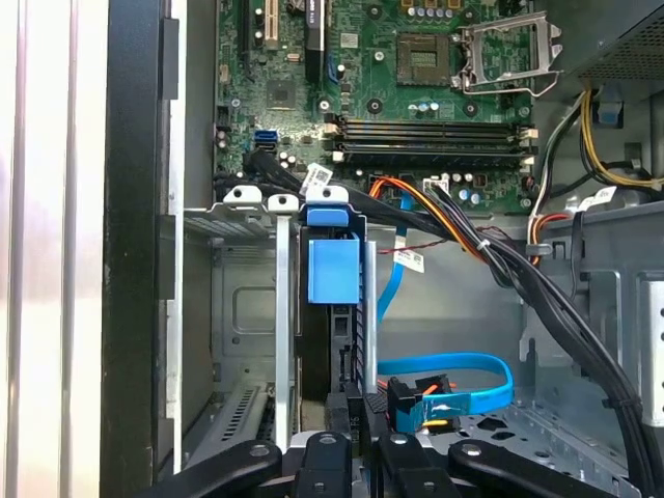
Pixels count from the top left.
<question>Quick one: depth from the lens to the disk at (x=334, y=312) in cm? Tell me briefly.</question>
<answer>Approximately 17.3 centimeters.</answer>
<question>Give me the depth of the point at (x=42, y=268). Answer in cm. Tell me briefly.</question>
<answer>Close to 31.3 centimeters.</answer>
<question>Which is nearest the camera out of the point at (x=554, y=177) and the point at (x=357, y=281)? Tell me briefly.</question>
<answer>The point at (x=357, y=281) is closest.</answer>
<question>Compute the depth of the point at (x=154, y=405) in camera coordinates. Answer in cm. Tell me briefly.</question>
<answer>Depth: 14.9 centimeters.</answer>
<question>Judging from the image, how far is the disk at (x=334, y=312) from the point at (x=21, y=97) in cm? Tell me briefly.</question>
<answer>The distance is about 31.9 centimeters.</answer>
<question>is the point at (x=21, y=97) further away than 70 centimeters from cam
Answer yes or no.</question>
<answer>No</answer>
